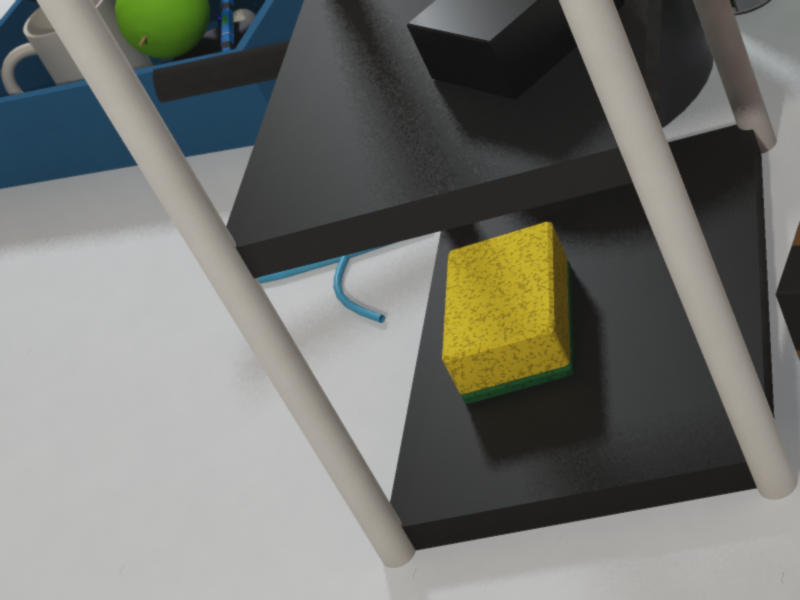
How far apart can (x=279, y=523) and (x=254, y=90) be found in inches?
15.50

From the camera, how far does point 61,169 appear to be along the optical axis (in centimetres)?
128.5

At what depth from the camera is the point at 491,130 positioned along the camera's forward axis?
27.53 inches

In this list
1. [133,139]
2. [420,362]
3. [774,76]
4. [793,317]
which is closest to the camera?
[133,139]

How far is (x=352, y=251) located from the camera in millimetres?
704

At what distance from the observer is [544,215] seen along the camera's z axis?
96.1cm

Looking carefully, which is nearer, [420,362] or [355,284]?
[420,362]

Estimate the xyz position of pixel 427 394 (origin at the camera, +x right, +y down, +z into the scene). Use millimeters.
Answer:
(14, 50, 881)

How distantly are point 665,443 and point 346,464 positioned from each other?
14.9 centimetres

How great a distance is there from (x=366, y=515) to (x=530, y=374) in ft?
0.377

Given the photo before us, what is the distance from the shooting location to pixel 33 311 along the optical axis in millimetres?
1153

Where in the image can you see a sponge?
[508,314]

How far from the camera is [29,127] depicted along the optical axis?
126.3cm

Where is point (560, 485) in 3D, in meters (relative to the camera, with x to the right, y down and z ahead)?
(0.075, 0.087, 0.789)

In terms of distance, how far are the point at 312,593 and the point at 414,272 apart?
9.57 inches

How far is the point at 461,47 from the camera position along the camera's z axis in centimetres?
71.3

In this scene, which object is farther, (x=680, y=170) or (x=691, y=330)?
(x=680, y=170)

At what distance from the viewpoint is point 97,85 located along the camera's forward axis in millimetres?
655
